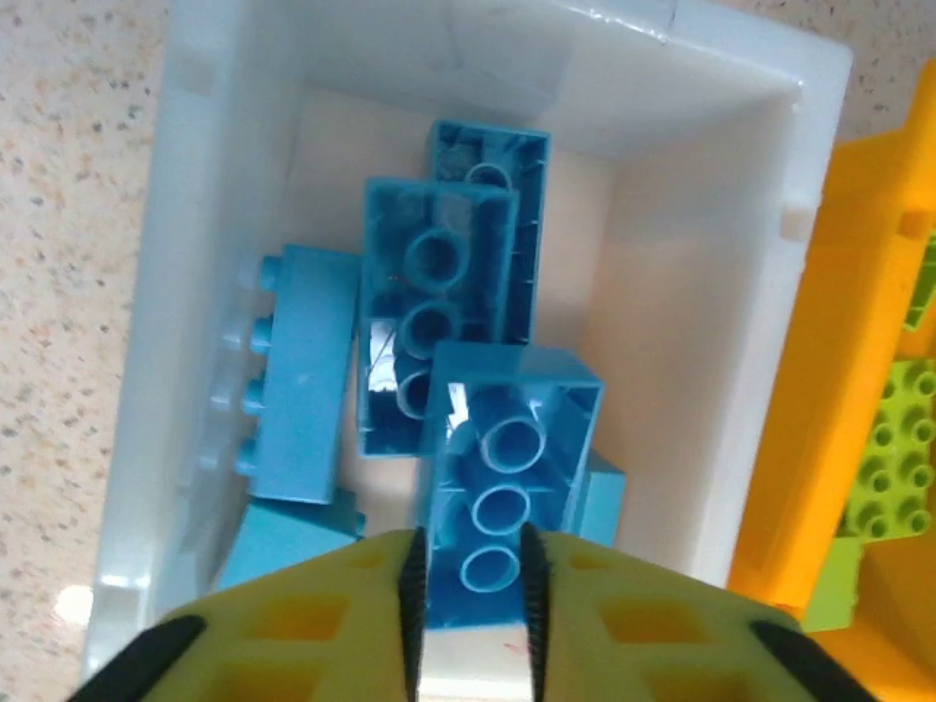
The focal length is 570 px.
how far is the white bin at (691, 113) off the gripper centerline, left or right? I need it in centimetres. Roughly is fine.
5 centimetres right.
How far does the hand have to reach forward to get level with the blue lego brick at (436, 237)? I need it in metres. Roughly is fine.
0.06 metres.
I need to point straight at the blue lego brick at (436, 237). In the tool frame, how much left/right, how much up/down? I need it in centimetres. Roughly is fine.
1 centimetre left, 4 centimetres up.
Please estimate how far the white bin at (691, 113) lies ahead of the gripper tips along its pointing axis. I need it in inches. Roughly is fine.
3 inches.
